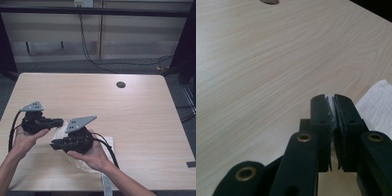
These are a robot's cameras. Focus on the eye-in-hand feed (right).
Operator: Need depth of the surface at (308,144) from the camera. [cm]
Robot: 6.8 cm or so.
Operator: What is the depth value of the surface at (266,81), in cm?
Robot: 26.0 cm, roughly.
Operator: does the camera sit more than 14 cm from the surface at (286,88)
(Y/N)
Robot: Y
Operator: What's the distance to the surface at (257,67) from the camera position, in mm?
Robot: 276 mm.
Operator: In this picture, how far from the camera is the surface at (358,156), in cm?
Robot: Around 7.5 cm.
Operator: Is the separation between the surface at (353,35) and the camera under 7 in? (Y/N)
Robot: N
